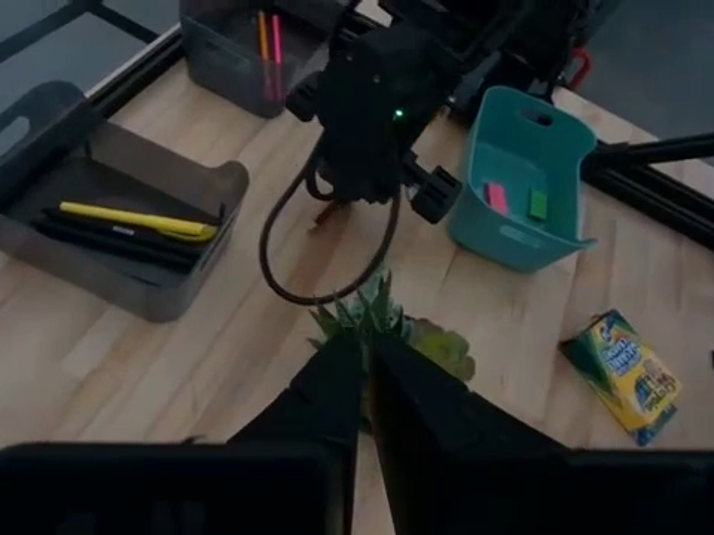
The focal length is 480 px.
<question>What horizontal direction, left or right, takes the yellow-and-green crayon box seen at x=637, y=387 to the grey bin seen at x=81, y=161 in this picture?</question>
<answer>Left.</answer>
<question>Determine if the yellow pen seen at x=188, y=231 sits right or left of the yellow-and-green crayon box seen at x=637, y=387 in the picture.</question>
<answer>Left.</answer>
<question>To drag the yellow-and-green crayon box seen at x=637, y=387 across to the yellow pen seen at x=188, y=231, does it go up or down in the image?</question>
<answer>Up.</answer>
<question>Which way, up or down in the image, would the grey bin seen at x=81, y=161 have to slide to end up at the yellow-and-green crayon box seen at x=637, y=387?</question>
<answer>Down.</answer>
